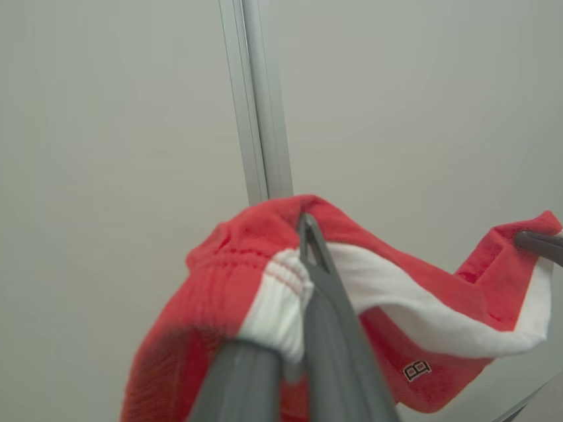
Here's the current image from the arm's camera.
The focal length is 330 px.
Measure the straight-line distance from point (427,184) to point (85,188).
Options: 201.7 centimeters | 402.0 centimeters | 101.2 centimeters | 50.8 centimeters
50.8 centimeters
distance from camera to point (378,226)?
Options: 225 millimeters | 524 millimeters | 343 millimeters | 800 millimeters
524 millimeters
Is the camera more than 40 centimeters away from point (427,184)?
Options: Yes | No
Yes
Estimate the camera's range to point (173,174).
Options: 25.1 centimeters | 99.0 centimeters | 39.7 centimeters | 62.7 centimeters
39.7 centimeters
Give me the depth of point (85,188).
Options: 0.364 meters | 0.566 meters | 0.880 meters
0.364 meters
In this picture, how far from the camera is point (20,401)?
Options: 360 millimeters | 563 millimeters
360 millimeters
